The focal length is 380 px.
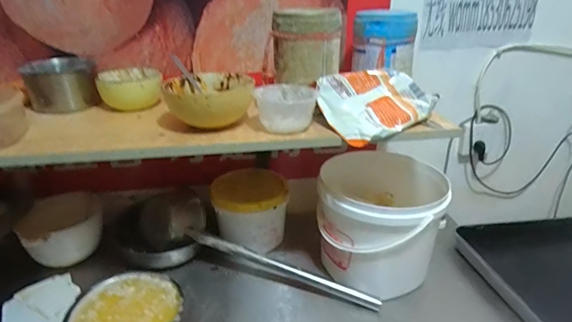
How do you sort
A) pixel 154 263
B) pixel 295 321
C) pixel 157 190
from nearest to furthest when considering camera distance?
pixel 295 321, pixel 154 263, pixel 157 190

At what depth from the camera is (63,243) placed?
0.865 metres

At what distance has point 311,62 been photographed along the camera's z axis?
2.247 ft

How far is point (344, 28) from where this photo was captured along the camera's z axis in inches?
36.77

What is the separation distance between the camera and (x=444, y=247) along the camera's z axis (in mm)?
937

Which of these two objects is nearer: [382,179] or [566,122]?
[382,179]

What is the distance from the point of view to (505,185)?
1.220 metres

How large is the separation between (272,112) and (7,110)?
430 mm

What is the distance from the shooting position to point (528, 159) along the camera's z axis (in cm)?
118.9

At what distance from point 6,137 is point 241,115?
39.8cm

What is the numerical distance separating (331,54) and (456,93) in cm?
50.5

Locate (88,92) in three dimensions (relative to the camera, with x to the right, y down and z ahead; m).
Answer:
(-0.414, -0.144, 0.803)

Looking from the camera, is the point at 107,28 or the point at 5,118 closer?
the point at 5,118

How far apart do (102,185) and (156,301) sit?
45.8cm

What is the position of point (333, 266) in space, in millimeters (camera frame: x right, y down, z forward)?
(104, 230, 834)

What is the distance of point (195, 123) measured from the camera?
63.1cm

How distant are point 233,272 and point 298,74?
0.481 m

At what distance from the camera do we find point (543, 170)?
120.6 cm

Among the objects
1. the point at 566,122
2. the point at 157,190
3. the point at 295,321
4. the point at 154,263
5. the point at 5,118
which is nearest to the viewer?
the point at 5,118

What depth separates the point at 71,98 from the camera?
79.8cm

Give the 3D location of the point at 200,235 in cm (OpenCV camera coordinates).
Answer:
(-19.8, 17.2, 88.5)

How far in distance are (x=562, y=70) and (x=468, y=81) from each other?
29.4 centimetres

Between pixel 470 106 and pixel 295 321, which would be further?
pixel 470 106
